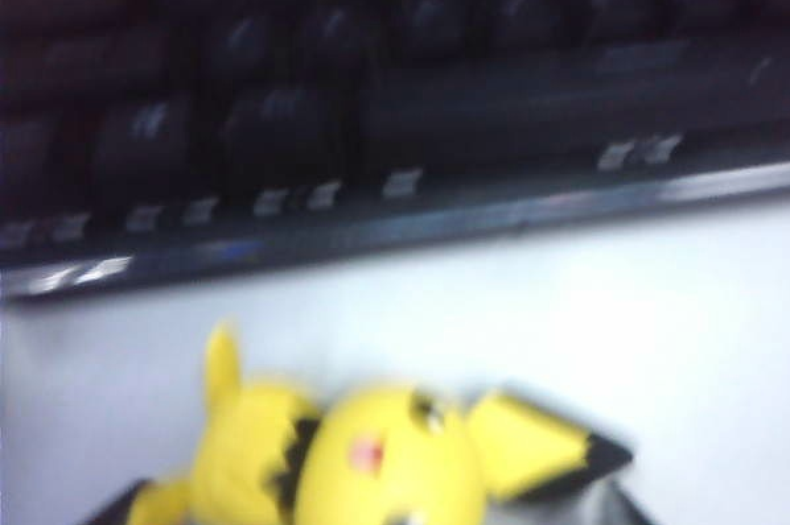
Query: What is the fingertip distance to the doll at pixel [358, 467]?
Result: 1.5 cm
